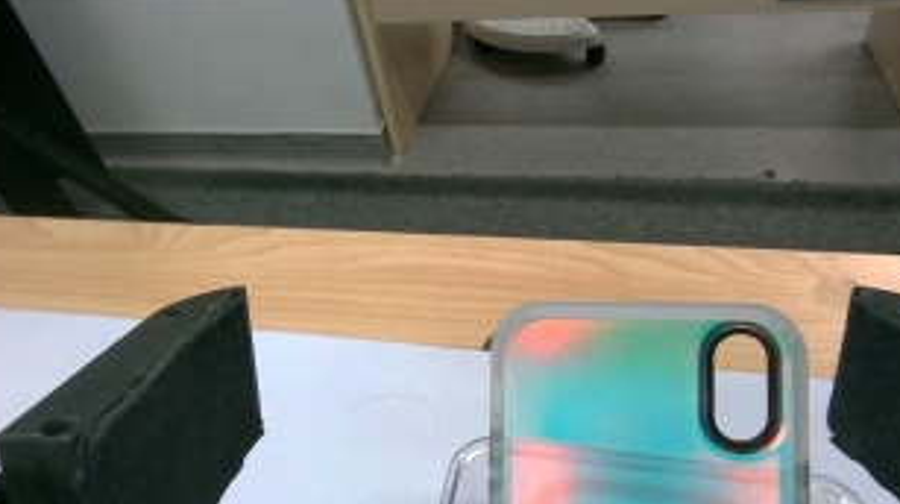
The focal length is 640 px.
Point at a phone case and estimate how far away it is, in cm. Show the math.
Pixel: (649, 473)
Endpoints: (491, 462), (807, 462)
Span in the image = 807 - 491 = 316 px
True span ≈ 7.7 cm
Depth = focal length × true span / span in the image = 640 × 7.7 / 316 = 15.6 cm
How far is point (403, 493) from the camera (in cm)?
24.4
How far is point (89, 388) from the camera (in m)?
0.063
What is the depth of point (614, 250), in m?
0.350
